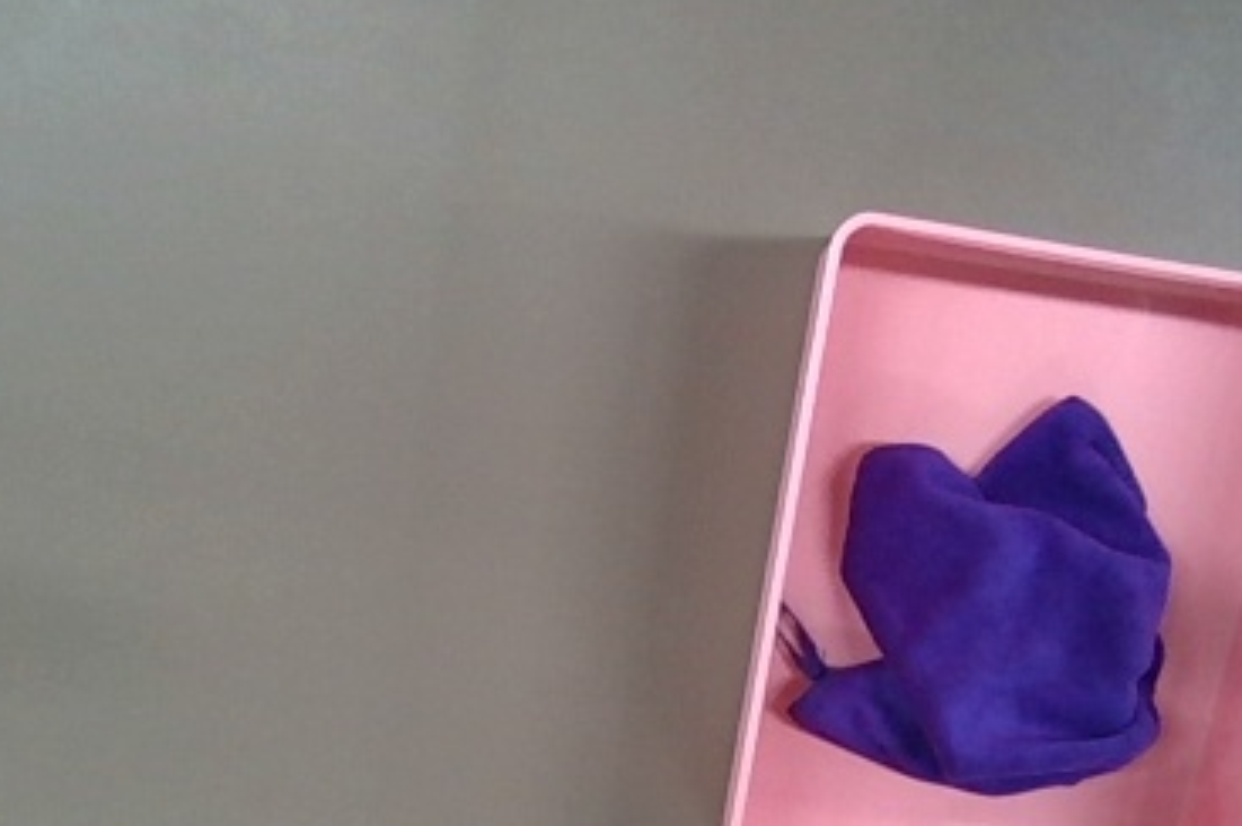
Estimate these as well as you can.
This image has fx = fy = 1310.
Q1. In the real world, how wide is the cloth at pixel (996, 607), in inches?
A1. Roughly 5.5 in.

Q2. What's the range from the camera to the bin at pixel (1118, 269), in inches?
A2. 19.7 in, roughly.

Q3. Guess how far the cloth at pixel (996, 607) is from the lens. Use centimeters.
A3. That's 55.8 cm.

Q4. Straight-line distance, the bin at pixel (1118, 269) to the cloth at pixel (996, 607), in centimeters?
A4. Roughly 14.7 cm in a straight line.

